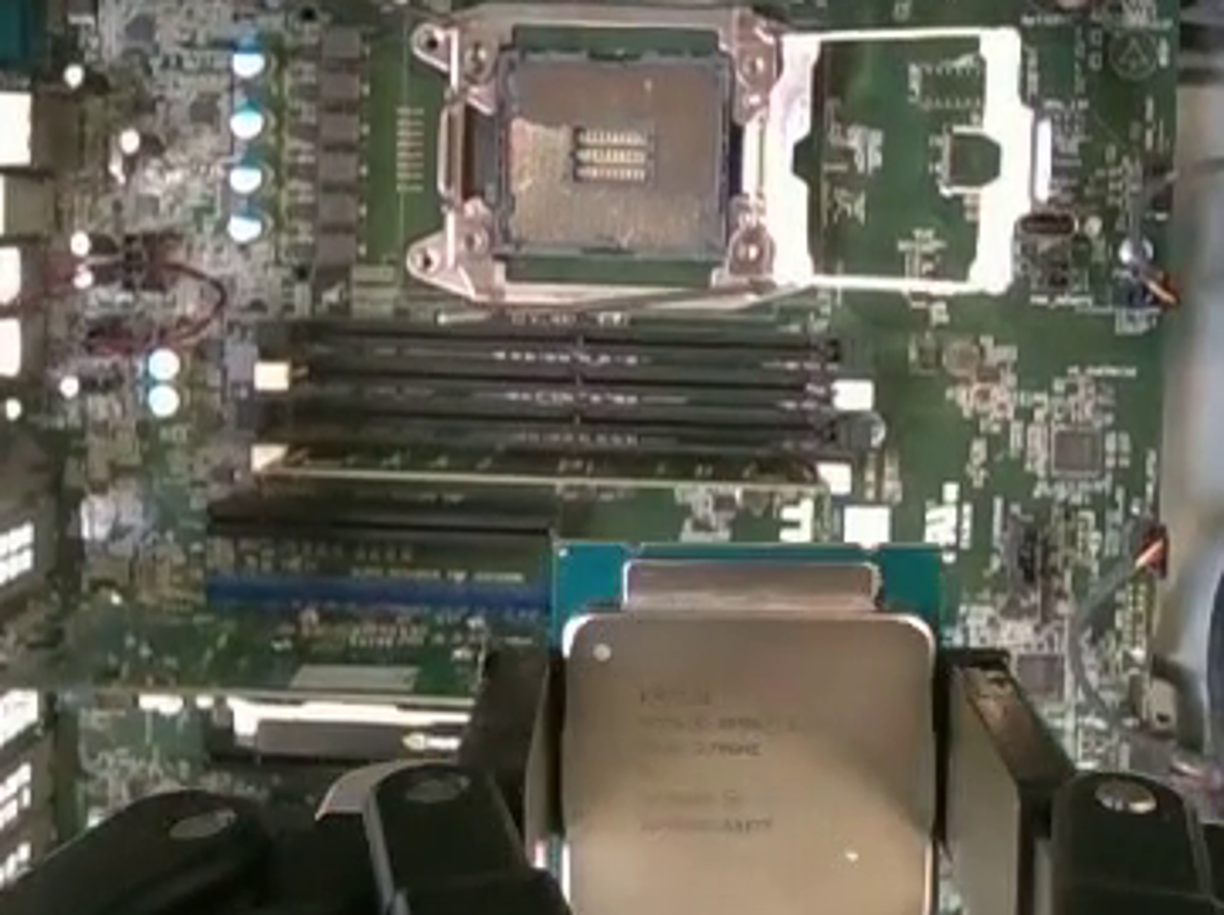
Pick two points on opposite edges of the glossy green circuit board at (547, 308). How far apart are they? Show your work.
Real span ≈ 28.0 cm
Endpoints: (70, 299), (1158, 320)
Span in the image = sqrt((1158 - 70)^2 + (320 - 299)^2) = 1088 px
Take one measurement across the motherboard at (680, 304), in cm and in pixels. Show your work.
Real span ≈ 28.8 cm
Endpoints: (37, 302), (1166, 307)
Span in the image = sqrt((1166 - 37)^2 + (307 - 302)^2) = 1129 px
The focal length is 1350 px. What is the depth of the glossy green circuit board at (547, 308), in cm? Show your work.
Depth = focal length * real span / span in the image = 1350 * 28.0 / 1088 = 34.7 cm
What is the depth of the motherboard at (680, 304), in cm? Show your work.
Depth = focal length * real span / span in the image = 1350 * 28.8 / 1129 = 34.4 cm
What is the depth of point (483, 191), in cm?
34.2
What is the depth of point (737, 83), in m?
0.340
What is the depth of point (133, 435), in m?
0.347
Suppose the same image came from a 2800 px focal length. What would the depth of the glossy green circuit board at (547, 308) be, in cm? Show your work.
Depth = focal length * real span / span in the image = 2800 * 28.0 / 1088 = 72.1 cm
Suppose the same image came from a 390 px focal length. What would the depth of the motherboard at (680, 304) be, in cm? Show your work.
Depth = focal length * real span / span in the image = 390 * 28.8 / 1129 = 9.9 cm
